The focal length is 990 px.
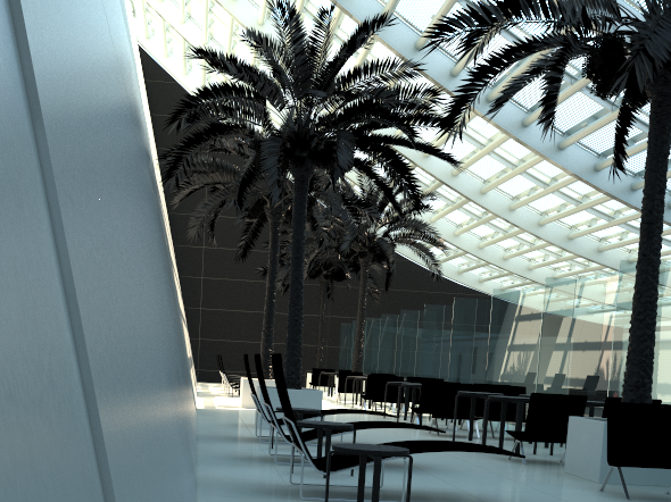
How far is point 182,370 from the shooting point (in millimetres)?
11478

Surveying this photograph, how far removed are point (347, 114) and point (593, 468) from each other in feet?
24.8

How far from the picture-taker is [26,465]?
3.70 ft

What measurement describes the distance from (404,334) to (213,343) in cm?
1475

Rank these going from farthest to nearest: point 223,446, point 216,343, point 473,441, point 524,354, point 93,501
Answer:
point 216,343 > point 524,354 > point 473,441 > point 223,446 > point 93,501

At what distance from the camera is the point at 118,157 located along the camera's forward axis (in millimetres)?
4786

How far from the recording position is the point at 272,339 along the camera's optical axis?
72.3ft

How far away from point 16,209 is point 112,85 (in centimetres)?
427

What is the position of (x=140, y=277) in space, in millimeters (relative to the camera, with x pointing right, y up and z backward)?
(-919, -122, -4726)

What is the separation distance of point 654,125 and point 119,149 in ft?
25.2

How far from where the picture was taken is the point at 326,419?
19.0 metres

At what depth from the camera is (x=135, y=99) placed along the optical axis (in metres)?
12.8

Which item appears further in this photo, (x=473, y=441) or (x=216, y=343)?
(x=216, y=343)

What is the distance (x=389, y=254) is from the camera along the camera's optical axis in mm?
29740

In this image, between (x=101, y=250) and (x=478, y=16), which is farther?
(x=478, y=16)

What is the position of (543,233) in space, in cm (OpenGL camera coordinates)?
(589, 42, -2952)

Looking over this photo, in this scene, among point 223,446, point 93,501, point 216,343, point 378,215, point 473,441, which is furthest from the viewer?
point 216,343

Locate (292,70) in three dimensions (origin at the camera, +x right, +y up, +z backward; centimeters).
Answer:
(-65, 258, -1564)

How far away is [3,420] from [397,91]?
15.2 meters

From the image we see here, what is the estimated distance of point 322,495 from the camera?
8.01 meters

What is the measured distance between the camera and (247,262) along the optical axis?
4100 cm

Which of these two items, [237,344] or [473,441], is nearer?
[473,441]

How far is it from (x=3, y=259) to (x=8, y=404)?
0.24 metres
